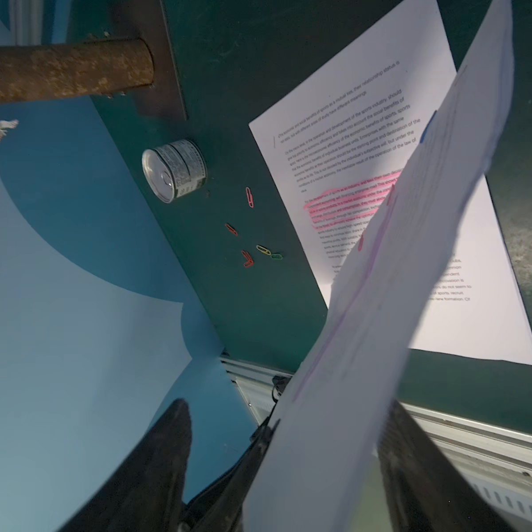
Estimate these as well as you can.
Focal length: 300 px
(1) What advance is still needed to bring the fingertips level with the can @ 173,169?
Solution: I'd say 35.7 centimeters.
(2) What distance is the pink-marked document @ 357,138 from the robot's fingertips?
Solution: 24.9 centimeters from the fingertips.
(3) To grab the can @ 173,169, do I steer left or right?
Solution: I'd say left.
